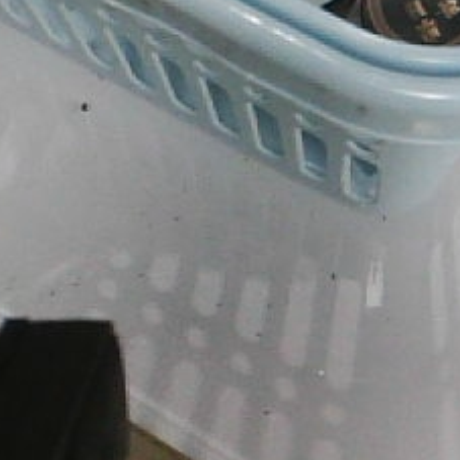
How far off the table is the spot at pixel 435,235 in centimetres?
0.0
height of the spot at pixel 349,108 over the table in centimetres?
17.9
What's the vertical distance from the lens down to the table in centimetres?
38.8
